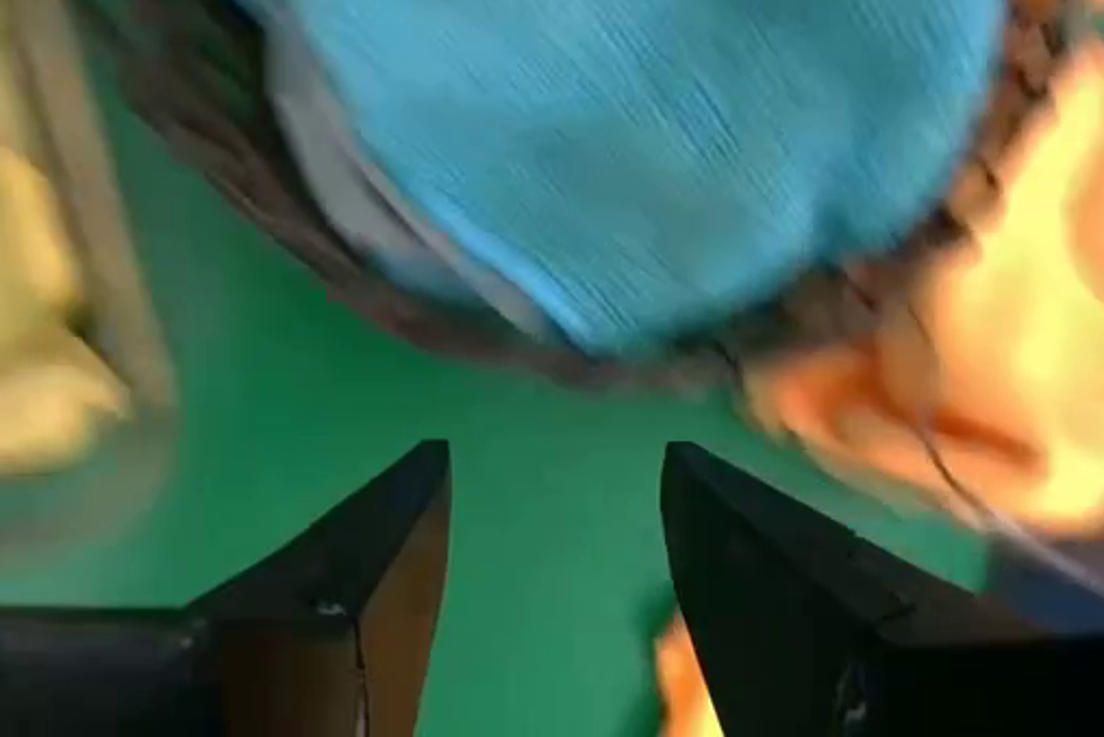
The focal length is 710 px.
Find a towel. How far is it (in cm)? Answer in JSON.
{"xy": [666, 125], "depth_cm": 16.5}
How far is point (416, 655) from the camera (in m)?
0.080
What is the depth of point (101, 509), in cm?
23.1
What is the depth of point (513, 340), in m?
0.189
